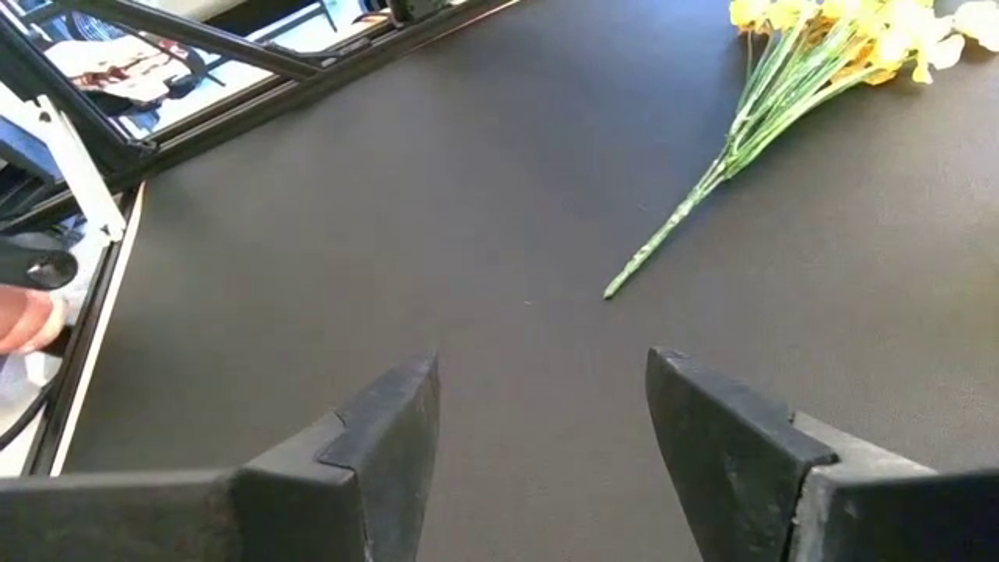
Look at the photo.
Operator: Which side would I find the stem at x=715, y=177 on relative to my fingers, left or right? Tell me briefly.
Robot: To bring the tool in line with the stem at x=715, y=177, nudge it right.
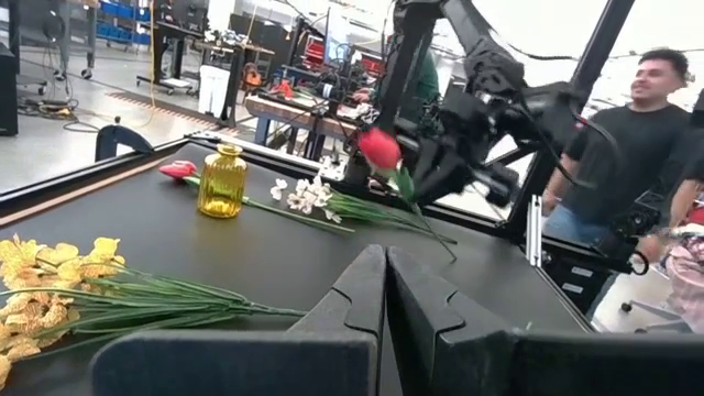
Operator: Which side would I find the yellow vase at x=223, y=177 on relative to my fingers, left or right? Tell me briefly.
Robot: To bring the tool in line with the yellow vase at x=223, y=177, nudge it left.
